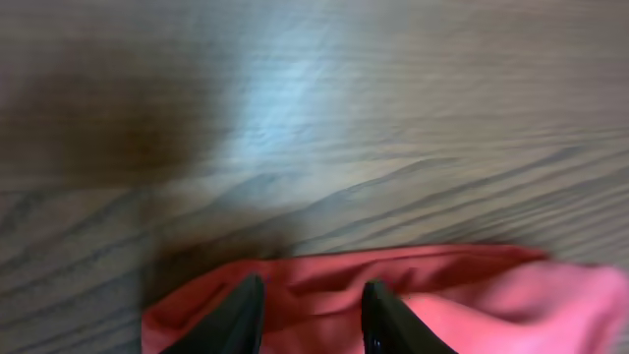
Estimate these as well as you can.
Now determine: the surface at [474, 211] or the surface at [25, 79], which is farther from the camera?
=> surface at [474, 211]
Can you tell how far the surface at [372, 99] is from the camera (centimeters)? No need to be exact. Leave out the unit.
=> 14
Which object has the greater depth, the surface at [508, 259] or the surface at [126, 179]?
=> surface at [508, 259]
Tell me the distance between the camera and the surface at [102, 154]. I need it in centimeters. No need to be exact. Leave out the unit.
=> 12
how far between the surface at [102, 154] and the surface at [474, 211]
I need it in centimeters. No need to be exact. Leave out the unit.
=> 18
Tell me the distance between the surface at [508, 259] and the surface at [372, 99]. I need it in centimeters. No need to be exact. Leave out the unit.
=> 12
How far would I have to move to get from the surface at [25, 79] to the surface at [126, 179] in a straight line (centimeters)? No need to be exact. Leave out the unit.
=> 4
